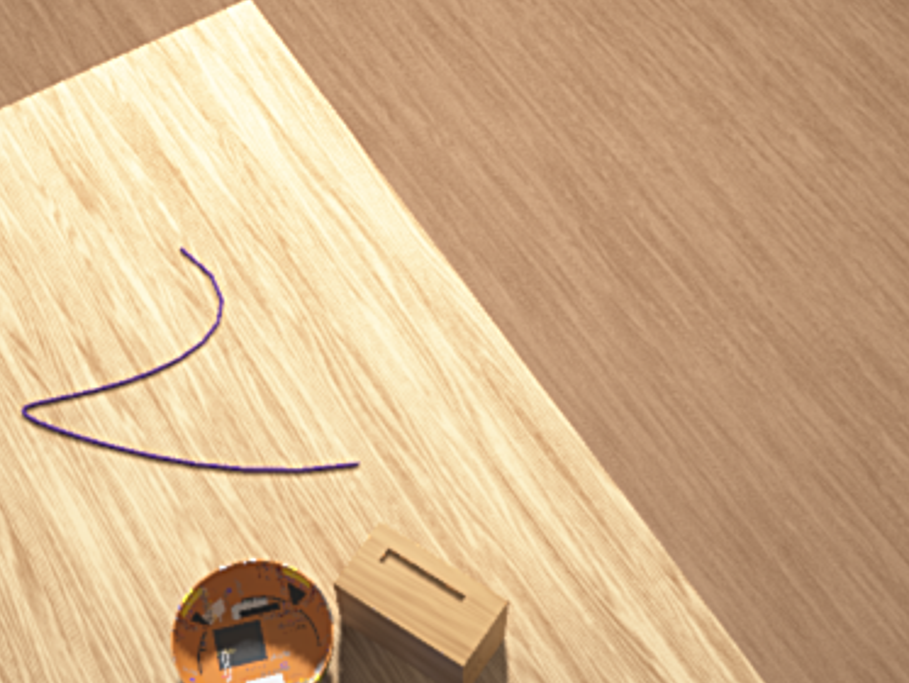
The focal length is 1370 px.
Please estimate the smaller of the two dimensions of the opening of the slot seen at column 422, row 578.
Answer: 1.2 cm
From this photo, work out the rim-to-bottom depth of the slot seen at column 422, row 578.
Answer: 0.4 cm
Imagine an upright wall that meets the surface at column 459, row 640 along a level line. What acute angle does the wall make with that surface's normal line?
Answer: 1°
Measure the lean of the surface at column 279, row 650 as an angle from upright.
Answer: 90°
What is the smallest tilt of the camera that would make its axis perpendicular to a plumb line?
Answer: 58°
